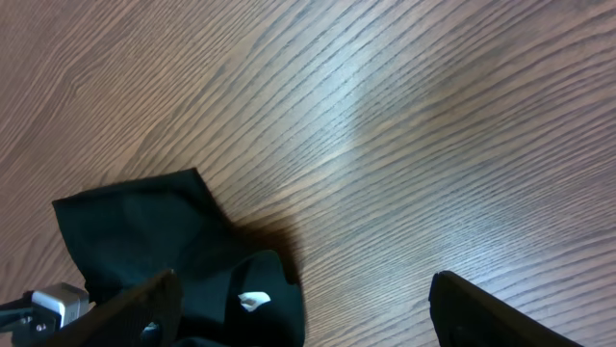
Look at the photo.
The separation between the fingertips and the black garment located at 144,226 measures 264mm.
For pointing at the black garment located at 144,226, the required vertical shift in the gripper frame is down.
